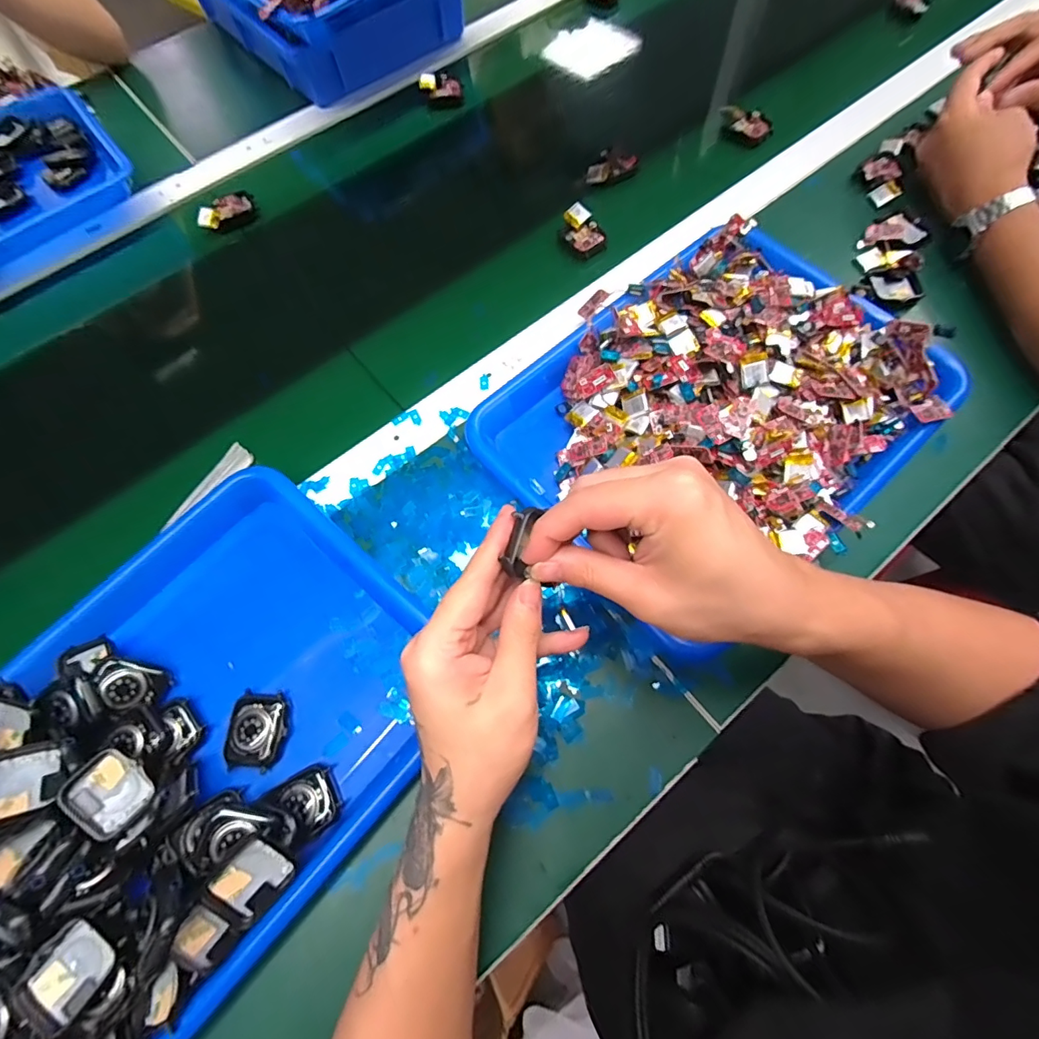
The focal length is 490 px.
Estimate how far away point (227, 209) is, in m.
0.51
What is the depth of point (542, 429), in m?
0.35
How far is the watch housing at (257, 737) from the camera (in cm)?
32.2
